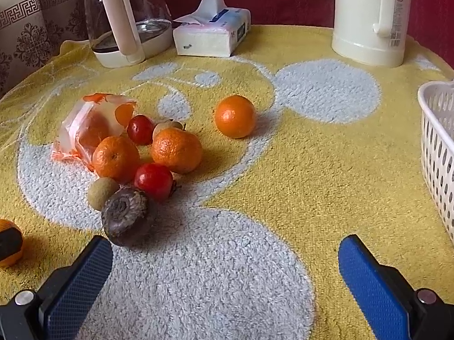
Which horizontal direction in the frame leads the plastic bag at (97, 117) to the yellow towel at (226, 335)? Right
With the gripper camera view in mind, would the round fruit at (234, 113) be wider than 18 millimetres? Yes
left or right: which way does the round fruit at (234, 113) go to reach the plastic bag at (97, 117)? Left
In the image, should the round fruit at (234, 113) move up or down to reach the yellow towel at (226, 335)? Down
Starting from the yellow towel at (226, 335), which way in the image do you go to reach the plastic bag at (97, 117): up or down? Up
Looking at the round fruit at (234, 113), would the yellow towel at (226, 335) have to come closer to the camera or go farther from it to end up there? Farther
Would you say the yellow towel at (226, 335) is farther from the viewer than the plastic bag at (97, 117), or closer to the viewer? Closer
